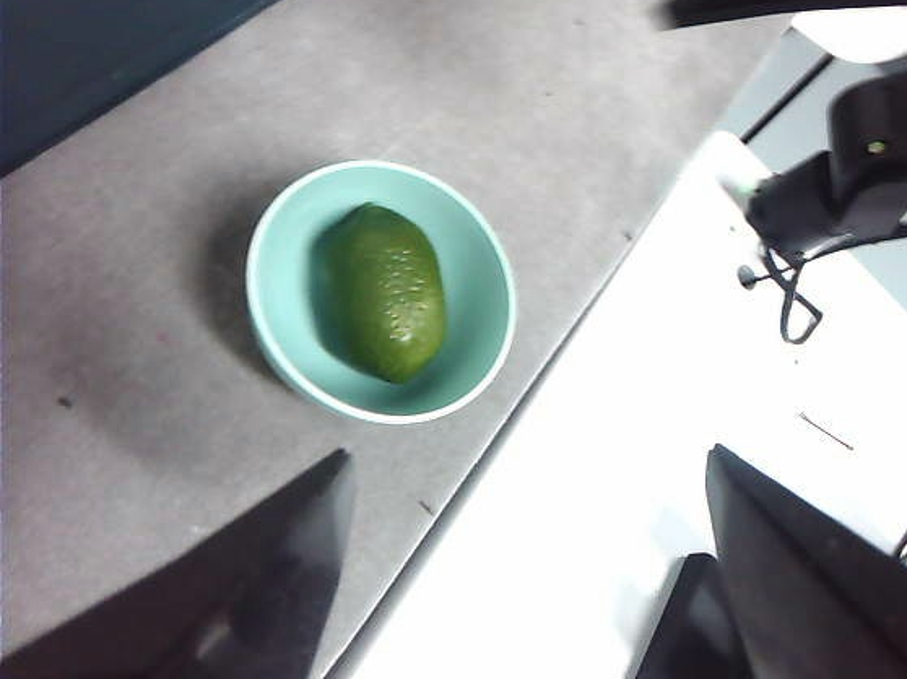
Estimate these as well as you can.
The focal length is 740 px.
[request] Tool tip moves 340 millimeters along its heading. Still short of the avocado afterwards? Write 1 for yes and 0 for no.
[reply] 0
[request] Forward distance along the approach axis, fingertips to the bowl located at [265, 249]? Use a full sentence.
[reply] The gripper's remaining advance to be level with the bowl is 197 millimeters.
[request] Tell me whether the avocado is left or right of the end effector. Use a full sentence.
[reply] Relative to the end effector, the avocado falls on the left.
[request] State the lateral offset of the bowl with respect to the gripper tips. Use a full sentence.
[reply] The arm's lateral step to align the jaws with the bowl is 115 millimeters to the left.
